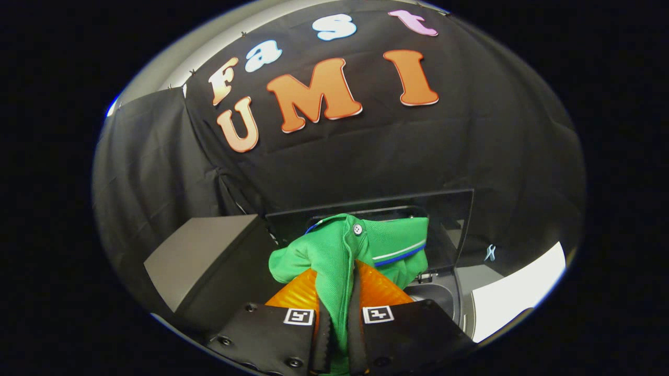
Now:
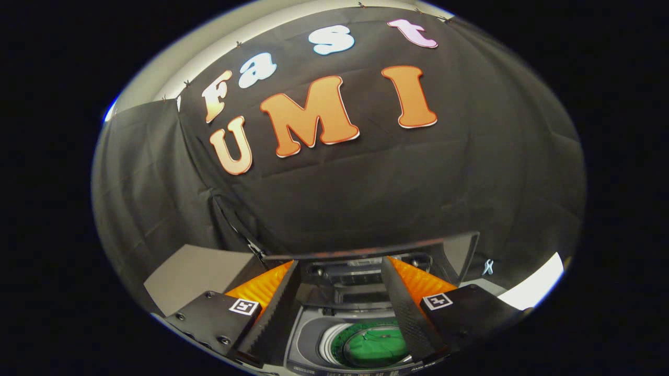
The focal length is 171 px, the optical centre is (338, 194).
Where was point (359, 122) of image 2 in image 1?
[362, 99]
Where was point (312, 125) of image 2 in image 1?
[317, 102]
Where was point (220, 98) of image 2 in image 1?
[227, 82]
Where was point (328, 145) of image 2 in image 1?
[332, 121]
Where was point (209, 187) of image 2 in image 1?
[215, 167]
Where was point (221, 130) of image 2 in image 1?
[228, 111]
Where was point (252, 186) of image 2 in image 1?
[258, 163]
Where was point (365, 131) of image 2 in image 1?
[368, 108]
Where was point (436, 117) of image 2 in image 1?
[437, 96]
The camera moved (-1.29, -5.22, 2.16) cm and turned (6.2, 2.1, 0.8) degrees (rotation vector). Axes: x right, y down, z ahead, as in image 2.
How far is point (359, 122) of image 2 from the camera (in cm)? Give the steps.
Match in image 1: (362, 99)
Lens distortion: too large to triangulate
Depth by eye ≈ 59.4 cm
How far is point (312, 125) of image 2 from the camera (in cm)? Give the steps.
Match in image 1: (317, 102)
Lens distortion: too large to triangulate
Depth by eye ≈ 63.4 cm
